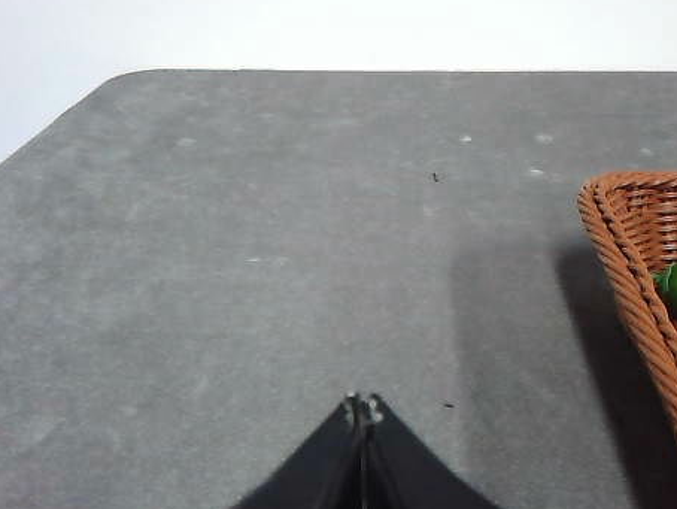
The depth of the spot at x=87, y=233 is eighteen inches.
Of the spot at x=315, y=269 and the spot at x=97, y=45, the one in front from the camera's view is the spot at x=315, y=269.
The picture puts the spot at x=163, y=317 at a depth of fourteen inches.
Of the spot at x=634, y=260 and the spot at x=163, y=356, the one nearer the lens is the spot at x=634, y=260.
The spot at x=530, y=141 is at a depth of twenty-two inches.
